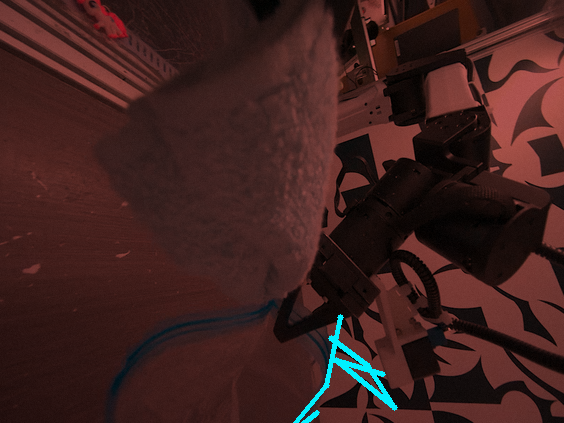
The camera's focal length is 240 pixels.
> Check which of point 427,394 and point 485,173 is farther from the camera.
Point 427,394
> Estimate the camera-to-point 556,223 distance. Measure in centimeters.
Around 51.6 cm
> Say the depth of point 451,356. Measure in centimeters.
Around 57.8 cm
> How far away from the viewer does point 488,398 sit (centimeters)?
Around 53.1 cm
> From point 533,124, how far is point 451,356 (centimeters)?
Around 60.6 cm
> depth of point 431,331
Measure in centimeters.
Around 20.1 cm
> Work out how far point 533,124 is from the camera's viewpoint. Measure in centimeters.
Around 56.5 cm
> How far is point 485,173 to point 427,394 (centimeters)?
Around 67.1 cm
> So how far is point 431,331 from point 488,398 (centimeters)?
Around 58.7 cm
